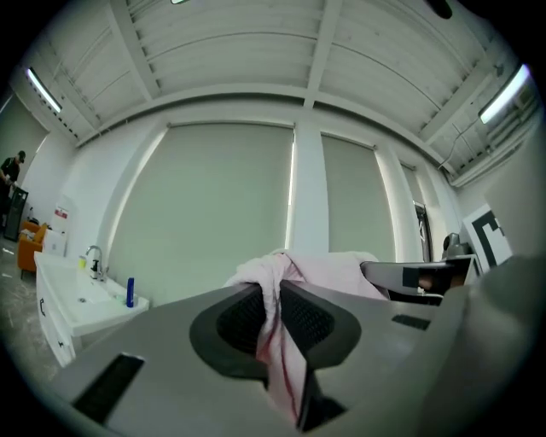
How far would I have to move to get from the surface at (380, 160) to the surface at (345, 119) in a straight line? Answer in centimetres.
59.9 centimetres.

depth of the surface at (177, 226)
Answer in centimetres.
82.3 centimetres.

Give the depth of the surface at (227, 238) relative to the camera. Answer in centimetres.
82.3 centimetres.

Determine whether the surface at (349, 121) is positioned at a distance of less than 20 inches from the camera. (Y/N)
N.

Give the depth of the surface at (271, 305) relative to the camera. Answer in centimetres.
9.1 centimetres.

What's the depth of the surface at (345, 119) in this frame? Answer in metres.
1.076 metres.

